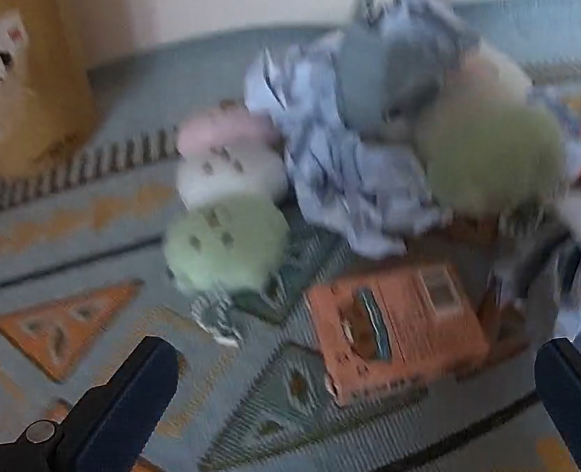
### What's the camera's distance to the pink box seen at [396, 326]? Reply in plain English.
From where the picture was taken, the pink box seen at [396, 326] is about 14.1 cm away.

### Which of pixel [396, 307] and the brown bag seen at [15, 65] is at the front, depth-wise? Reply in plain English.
Looking at pixel [396, 307] and the brown bag seen at [15, 65], what sits nearer the lens is pixel [396, 307].

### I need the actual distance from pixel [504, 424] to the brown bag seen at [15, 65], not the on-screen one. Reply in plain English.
Measured point to point, pixel [504, 424] and the brown bag seen at [15, 65] are 28.3 cm apart.

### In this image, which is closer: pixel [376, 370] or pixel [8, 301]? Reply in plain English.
Measured from the camera, the closer of pixel [376, 370] and pixel [8, 301] is pixel [376, 370].

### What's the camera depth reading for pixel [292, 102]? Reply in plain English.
Pixel [292, 102] is at a depth of 18.4 cm.

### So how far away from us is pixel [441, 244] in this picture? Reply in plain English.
Measured from the camera, pixel [441, 244] is 18.6 cm away.

